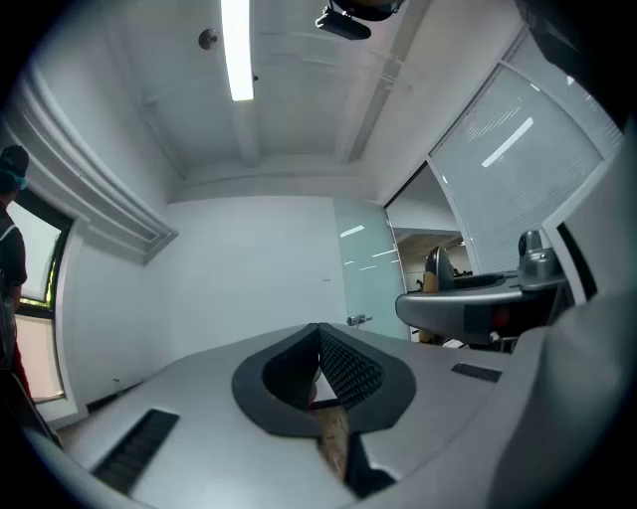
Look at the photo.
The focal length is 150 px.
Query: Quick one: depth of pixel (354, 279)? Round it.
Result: Looks like 167 centimeters.
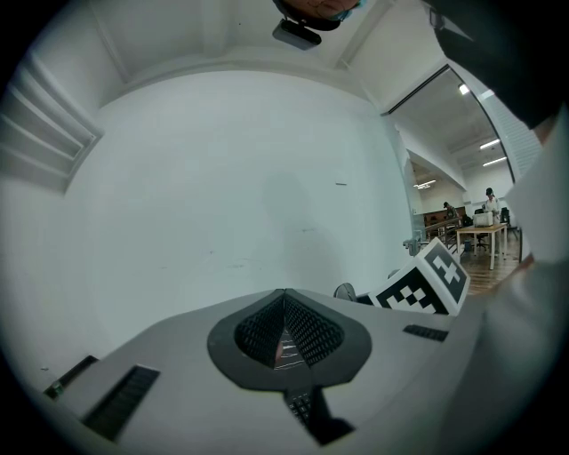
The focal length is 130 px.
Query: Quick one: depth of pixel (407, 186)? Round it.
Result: Looks like 104 centimeters.
